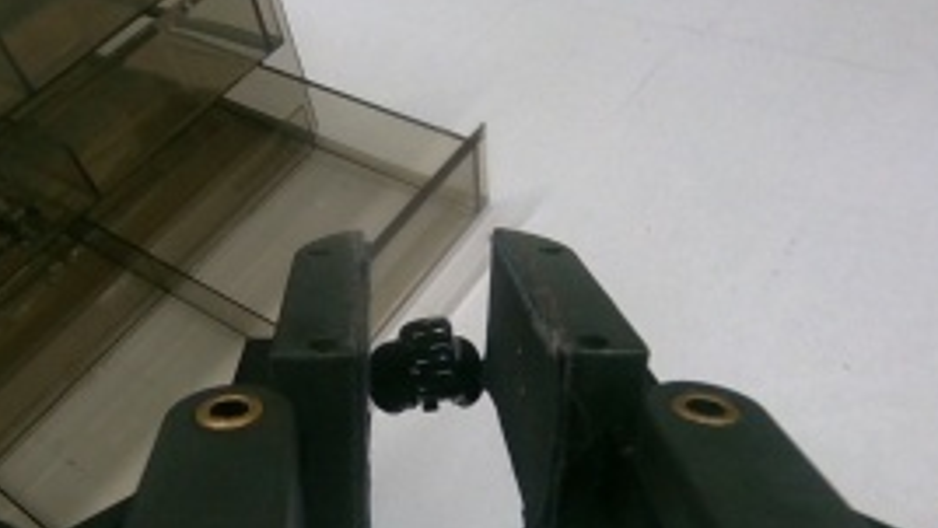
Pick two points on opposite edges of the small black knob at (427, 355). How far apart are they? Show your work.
Physical size ≈ 1.2 cm
Opposite edges: (427, 319), (427, 410)
Apparent size = 410 - 319 = 91 px
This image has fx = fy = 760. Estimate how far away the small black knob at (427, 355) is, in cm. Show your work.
Distance = focal length × physical size / apparent size = 760 × 1.2 / 91 = 10.0 cm
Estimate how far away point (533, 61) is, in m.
0.274
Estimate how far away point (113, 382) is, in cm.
21.5
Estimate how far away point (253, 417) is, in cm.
7.6
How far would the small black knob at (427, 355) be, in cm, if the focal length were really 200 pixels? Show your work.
Distance = focal length × physical size / apparent size = 200 × 1.2 / 91 = 2.6 cm
